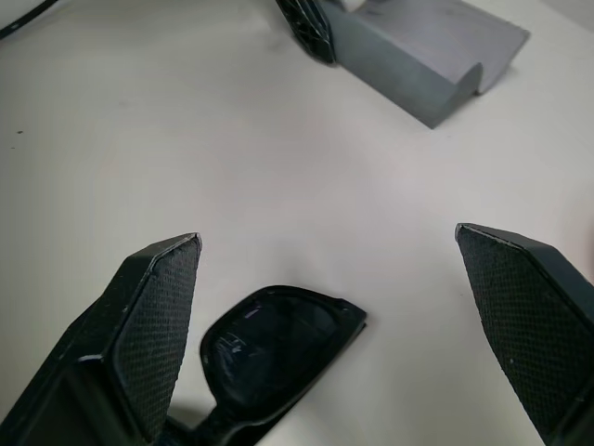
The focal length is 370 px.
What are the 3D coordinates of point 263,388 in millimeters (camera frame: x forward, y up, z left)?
(147, -67, 12)

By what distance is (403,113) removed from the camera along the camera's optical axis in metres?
0.274

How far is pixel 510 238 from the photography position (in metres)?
0.081

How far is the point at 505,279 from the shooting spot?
0.256 ft

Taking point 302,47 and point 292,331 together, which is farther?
point 302,47

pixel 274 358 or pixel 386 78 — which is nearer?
pixel 274 358

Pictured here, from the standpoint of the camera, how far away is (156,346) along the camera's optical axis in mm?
70

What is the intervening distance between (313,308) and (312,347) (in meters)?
0.019

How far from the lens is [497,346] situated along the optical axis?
0.081 m

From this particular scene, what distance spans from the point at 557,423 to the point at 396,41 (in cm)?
25.6

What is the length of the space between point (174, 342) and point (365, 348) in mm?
117

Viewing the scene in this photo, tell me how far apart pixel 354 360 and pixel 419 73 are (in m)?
0.194

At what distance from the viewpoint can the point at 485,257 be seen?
0.086 m

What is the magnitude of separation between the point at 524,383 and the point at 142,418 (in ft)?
0.239

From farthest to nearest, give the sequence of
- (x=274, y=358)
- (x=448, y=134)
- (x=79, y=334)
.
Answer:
(x=448, y=134), (x=274, y=358), (x=79, y=334)

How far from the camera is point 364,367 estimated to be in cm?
16.8

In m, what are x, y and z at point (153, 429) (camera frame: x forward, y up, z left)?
(0.067, -0.039, 0.026)

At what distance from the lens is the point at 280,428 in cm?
15.1

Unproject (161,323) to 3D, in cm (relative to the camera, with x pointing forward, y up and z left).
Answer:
(7.2, -2.0, 2.6)

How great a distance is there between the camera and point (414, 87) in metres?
0.256

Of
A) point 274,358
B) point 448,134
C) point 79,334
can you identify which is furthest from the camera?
point 448,134

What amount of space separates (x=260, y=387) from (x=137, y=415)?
0.092 metres

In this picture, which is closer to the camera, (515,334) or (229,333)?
(515,334)
